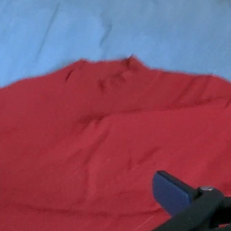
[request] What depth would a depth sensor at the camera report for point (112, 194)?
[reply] 27.8 cm.
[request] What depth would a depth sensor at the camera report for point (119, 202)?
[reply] 27.3 cm.
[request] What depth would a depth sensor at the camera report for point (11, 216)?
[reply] 25.2 cm.
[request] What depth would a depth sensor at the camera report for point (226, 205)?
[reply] 8.5 cm.
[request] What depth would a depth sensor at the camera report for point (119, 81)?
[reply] 37.3 cm.
